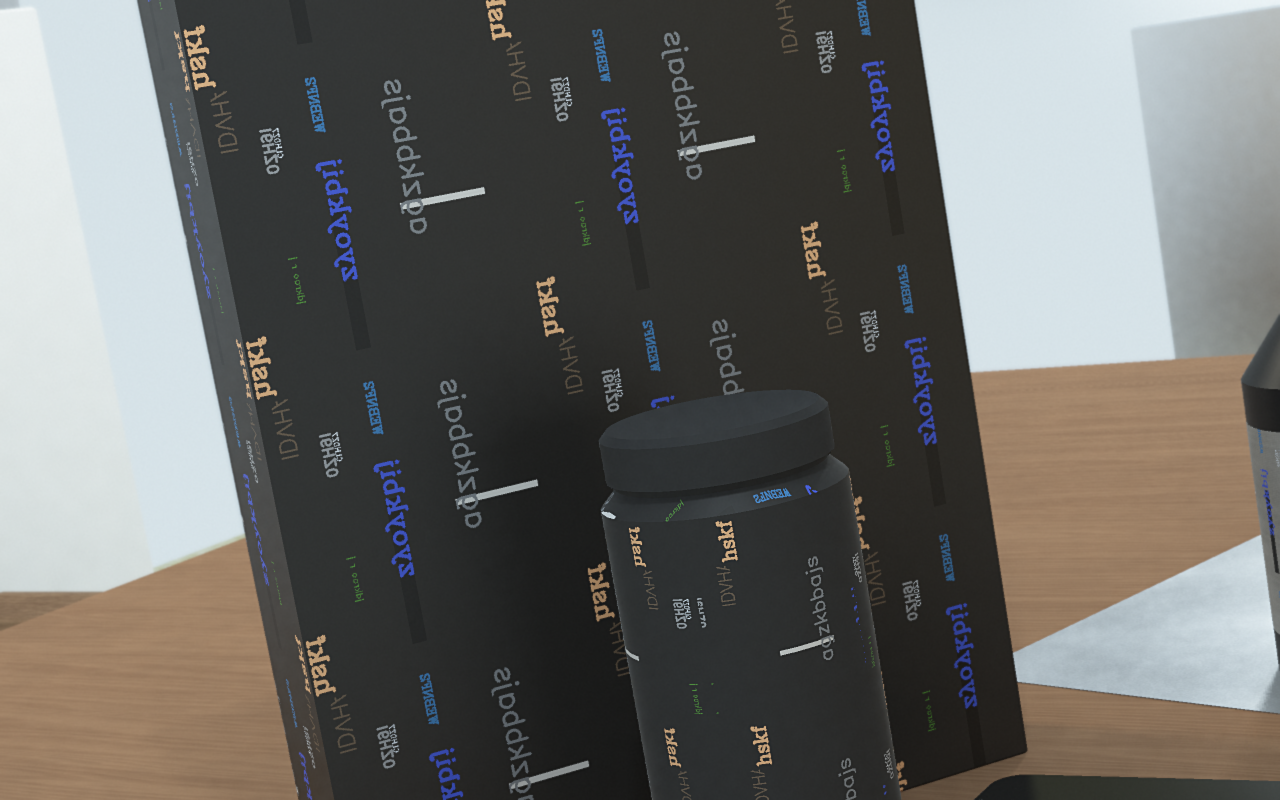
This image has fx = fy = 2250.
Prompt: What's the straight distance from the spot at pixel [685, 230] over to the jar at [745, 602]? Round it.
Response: 0.14 metres

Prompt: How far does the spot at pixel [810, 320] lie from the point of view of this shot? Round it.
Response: 0.67 metres

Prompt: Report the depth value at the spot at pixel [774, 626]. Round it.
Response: 0.56 metres

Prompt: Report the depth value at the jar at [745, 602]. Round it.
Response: 0.55 metres

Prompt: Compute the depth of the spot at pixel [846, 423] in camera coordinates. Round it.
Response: 0.68 metres

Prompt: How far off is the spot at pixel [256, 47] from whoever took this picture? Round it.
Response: 0.60 metres

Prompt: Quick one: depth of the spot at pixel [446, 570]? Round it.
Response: 0.63 metres

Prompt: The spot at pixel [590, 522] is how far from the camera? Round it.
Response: 0.65 metres

